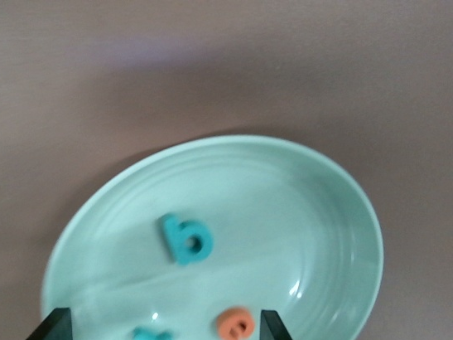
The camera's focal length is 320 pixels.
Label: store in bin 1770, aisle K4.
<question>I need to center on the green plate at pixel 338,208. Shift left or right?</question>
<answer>right</answer>
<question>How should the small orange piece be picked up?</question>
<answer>Grip it gently by its sides.</answer>
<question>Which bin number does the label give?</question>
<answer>The label gives bin number 1770.</answer>
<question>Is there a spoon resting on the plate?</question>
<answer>No, there is no spoon on the plate.</answer>
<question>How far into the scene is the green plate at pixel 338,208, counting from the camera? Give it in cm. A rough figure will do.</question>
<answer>18</answer>
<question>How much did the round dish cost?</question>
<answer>I can't tell the dish's price from a photo.</answer>
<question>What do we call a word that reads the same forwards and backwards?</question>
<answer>It is called a palindrome.</answer>
